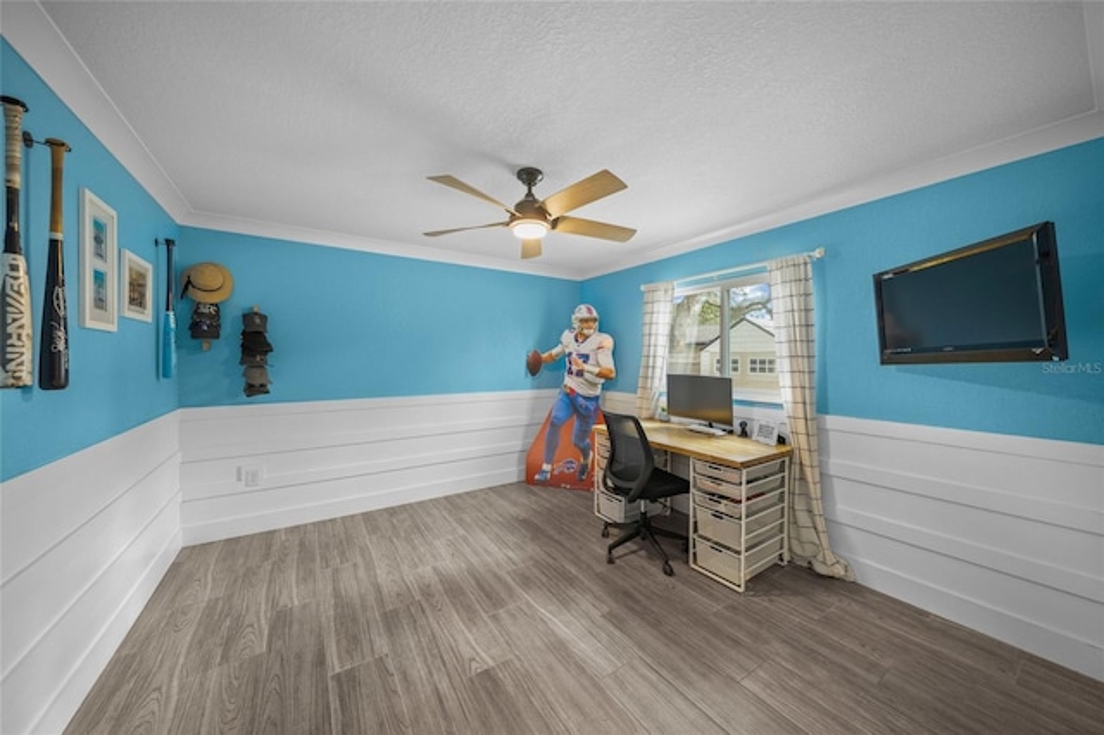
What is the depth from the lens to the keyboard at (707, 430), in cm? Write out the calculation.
Opposite edges: (687, 426), (728, 434)
Physical size parallel to the image plane ≈ 31.6 cm
Size in pixels = √((728 − 687)² + (434 − 426)²) = 42 px
Focal length ≈ 390 px
Depth = focal length × physical size / size in pixels = 390 × 31.6 / 42 = 293.4 cm
